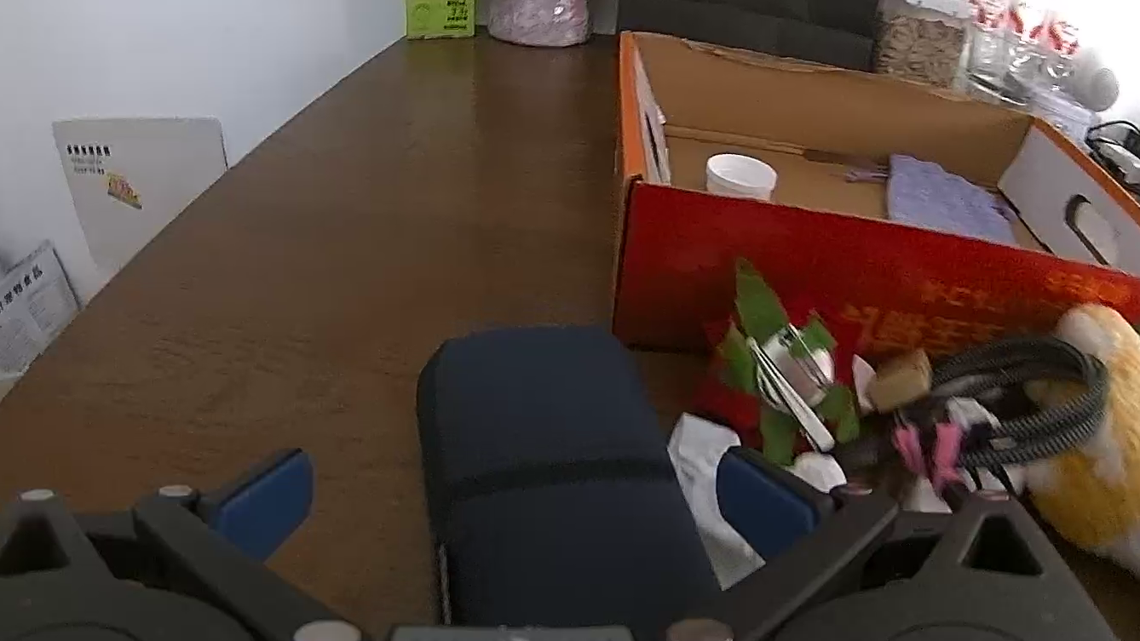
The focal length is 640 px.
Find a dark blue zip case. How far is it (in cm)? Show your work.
Location: (546, 457)
Opposite edges: (427, 499), (671, 466)
Size in the image = √((671 - 427)² + (499 - 466)²) = 246 px
Real size ≈ 6.9 cm
Depth = focal length × real size / size in the image = 640 × 6.9 / 246 = 18.0 cm
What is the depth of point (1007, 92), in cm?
49.6
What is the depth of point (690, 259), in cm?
22.1
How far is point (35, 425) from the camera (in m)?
0.20
